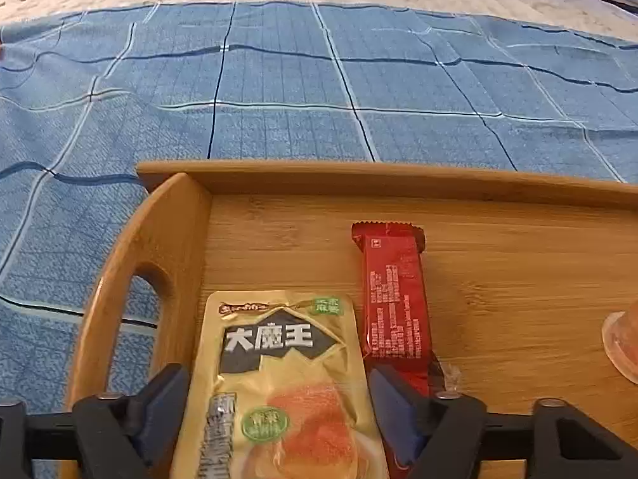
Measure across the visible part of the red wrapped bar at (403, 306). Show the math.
True size ≈ 2.7 cm
Opposite edges: (363, 310), (427, 305)
Size in the image = √((427 - 363)² + (310 - 305)²) = 64 px
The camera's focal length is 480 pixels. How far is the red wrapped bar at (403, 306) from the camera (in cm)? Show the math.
Depth = focal length × true size / size in the image = 480 × 2.7 / 64 = 20.2 cm
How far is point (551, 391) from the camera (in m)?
0.18
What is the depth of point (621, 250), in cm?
24.4
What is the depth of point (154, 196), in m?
0.23
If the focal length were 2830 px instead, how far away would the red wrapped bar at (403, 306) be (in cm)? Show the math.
Depth = focal length × true size / size in the image = 2830 × 2.7 / 64 = 119.4 cm
